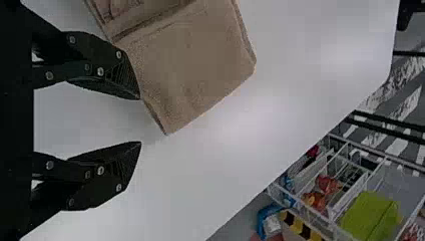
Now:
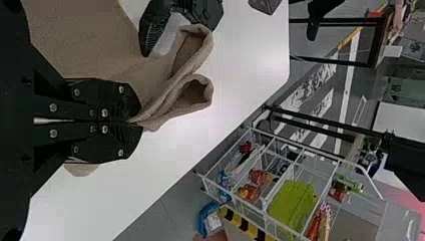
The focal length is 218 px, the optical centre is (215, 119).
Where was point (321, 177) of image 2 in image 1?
[405, 191]
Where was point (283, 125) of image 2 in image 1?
[354, 127]
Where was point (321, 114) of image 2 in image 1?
[402, 117]
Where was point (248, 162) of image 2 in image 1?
[313, 166]
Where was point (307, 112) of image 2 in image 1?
[384, 114]
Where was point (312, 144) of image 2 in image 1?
[388, 150]
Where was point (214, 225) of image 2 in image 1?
[272, 227]
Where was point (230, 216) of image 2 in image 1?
[289, 220]
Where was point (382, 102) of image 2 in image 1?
out of view
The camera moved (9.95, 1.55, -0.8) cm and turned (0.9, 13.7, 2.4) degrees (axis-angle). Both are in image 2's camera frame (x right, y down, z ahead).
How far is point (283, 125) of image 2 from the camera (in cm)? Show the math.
Match in image 1: (354, 127)
Lens distortion: small
With the camera's turn undone = (354, 127) rotated by (-0.9, -13.7, -2.4) degrees = (290, 125)
Parallax in x = 290 - 283 = 7 px, too small to triangulate
Estimated depth ≈ 295.9 cm
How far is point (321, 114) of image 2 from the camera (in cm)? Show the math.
Match in image 1: (402, 117)
Lens distortion: small
With the camera's turn undone = (402, 117) rotated by (-0.9, -13.7, -2.4) degrees = (326, 115)
Parallax in x = 326 - 321 = 5 px, too small to triangulate
Estimated depth ≈ 407.9 cm
